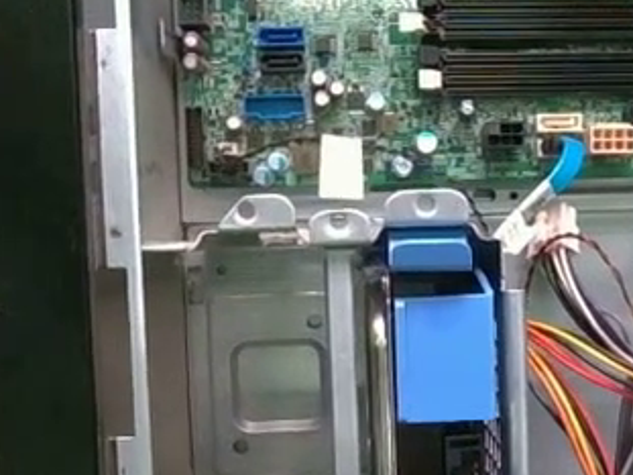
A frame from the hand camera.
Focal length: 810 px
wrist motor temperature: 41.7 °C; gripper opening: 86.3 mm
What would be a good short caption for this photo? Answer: Inside an open desktop computer case
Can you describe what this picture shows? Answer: It shows the inside of a computer case, with a green circuit board at the top, a metal bay holding a blue plastic part below it, and colored cables on the right.
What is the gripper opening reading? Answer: 86.3 mm
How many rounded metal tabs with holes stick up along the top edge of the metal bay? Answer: There are three rounded metal tabs.
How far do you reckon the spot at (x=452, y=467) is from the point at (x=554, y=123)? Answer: 16.6 centimetres
